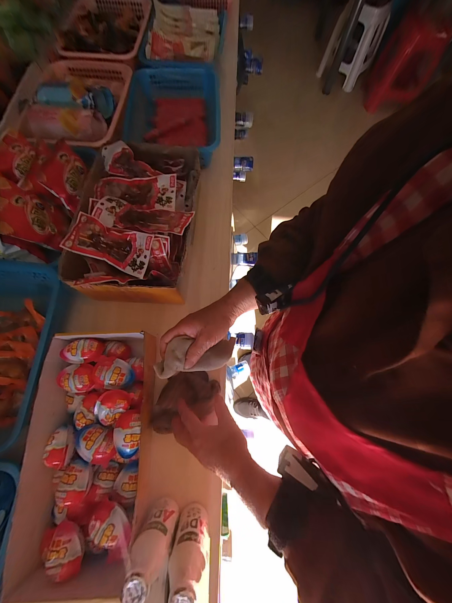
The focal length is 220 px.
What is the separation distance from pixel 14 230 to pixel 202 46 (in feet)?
2.486

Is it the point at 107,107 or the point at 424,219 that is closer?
the point at 424,219

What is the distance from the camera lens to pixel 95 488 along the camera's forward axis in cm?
36.7

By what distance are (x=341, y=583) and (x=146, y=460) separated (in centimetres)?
31.4

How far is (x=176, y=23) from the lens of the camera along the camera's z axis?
0.714 meters

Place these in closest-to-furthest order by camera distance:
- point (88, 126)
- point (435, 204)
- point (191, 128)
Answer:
1. point (435, 204)
2. point (88, 126)
3. point (191, 128)

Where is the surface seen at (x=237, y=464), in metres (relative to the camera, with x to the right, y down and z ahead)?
(0.016, 0.231, 0.313)

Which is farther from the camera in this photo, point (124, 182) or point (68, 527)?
point (124, 182)

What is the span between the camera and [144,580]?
26.4cm

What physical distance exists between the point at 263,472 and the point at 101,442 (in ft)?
0.846

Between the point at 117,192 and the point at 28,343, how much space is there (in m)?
0.376

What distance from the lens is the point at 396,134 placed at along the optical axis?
191 mm

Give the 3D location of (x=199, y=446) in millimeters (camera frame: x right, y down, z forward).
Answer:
(-41, 222, 338)

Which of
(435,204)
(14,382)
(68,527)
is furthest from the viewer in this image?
(14,382)

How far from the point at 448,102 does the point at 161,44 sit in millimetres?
926

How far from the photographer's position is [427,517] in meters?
0.143

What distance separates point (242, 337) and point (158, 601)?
1.738 feet

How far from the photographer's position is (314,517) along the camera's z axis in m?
0.257

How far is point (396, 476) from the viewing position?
0.160 metres

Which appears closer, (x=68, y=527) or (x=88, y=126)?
(x=68, y=527)

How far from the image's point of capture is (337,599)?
209 mm

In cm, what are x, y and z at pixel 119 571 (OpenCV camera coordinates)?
(-15.6, 39.6, 32.3)

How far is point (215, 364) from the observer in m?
0.375
